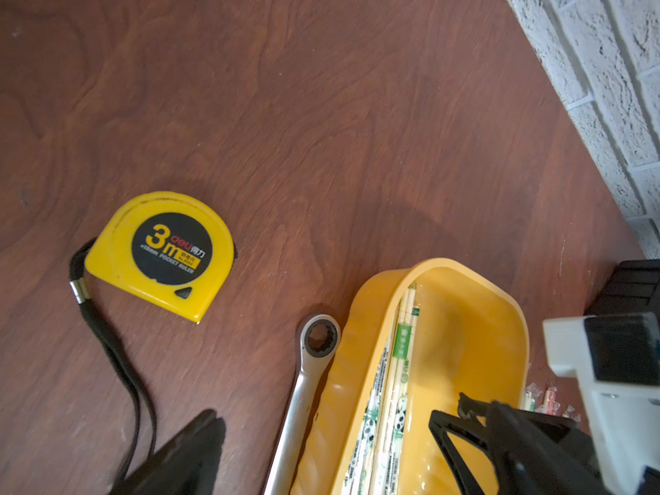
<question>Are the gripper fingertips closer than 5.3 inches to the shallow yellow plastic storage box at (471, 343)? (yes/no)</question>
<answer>No.</answer>
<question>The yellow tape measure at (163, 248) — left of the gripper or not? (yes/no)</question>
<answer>Yes.</answer>
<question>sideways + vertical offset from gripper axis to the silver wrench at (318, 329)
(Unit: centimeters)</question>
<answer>Left: 3.1 centimeters and down: 5.5 centimeters.</answer>
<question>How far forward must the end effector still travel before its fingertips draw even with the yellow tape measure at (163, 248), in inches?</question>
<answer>Around 2.5 inches.</answer>
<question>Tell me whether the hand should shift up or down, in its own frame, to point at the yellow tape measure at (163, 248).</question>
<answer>Up.</answer>
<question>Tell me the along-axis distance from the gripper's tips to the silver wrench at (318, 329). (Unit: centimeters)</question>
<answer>Around 10.1 centimeters.</answer>
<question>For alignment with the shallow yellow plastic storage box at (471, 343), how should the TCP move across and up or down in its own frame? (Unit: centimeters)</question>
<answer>Right: 11.1 centimeters and down: 11.4 centimeters.</answer>
